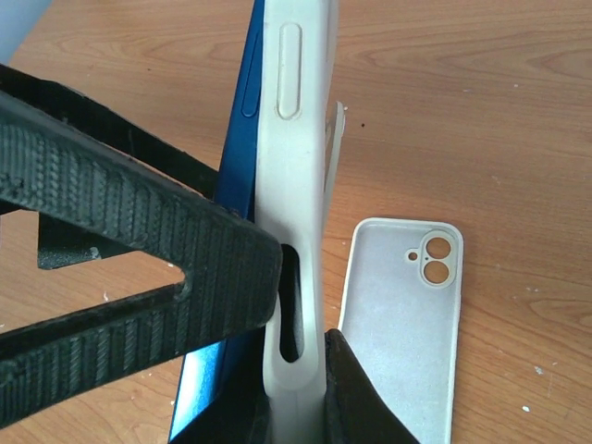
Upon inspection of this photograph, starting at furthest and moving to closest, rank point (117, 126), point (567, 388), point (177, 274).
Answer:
point (177, 274)
point (567, 388)
point (117, 126)

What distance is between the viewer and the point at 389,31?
1.147 ft

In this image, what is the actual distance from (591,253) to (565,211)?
1.22 inches

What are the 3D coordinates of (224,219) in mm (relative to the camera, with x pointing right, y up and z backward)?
(-11, 0, -58)

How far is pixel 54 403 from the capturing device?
5.3 cm

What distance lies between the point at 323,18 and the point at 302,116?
19 millimetres

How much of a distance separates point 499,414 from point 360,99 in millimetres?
261

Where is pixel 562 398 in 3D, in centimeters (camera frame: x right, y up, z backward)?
(15.0, -10.0, -20.2)

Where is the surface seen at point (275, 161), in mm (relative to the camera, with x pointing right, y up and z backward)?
(-4, 11, -67)

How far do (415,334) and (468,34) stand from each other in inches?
10.41

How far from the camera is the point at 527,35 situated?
0.30 meters

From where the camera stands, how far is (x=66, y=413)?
0.987 feet

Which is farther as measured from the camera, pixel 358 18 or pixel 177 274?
pixel 358 18

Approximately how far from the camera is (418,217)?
270 millimetres

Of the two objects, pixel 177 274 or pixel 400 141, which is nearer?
pixel 400 141

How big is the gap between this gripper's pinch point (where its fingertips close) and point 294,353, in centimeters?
3.1

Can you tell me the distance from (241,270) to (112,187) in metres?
0.02

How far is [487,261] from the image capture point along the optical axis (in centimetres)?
24.2

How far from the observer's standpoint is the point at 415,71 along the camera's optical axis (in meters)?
0.32

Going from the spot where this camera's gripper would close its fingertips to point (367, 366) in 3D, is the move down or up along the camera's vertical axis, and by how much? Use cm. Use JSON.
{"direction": "down", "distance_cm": 6.4}

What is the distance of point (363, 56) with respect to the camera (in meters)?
0.35

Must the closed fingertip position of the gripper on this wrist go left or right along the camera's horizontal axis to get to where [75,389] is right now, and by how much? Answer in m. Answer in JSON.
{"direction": "left", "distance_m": 0.035}

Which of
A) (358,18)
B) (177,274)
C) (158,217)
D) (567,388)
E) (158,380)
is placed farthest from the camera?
(358,18)

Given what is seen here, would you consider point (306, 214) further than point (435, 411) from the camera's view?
No

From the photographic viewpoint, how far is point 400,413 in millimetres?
221

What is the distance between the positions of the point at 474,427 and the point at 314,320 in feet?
0.67

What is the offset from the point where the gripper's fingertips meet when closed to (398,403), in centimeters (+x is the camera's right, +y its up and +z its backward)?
(6.2, -8.2, -12.8)
